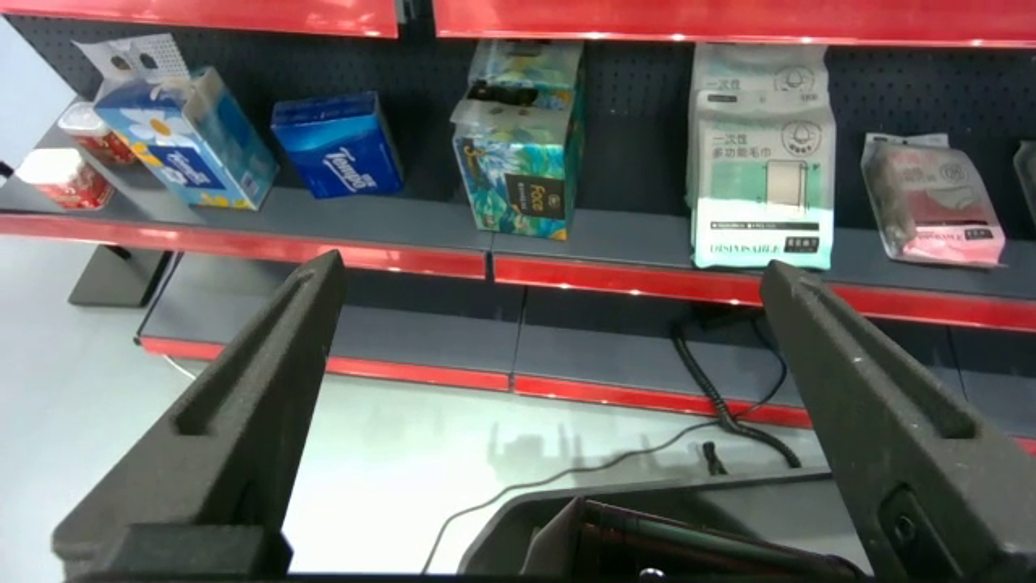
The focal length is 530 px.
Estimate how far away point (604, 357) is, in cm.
107.2
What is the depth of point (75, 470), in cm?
129.0
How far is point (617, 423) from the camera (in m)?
1.14
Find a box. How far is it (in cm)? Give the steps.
Location: (332, 130)
Endpoints: (288, 153), (390, 140)
Size in pixels = √((390 - 288)² + (153 - 140)²) = 103 px
Real size ≈ 14.4 cm
Depth = focal length · real size / size in pixels = 530 · 14.4 / 103 = 74.1 cm
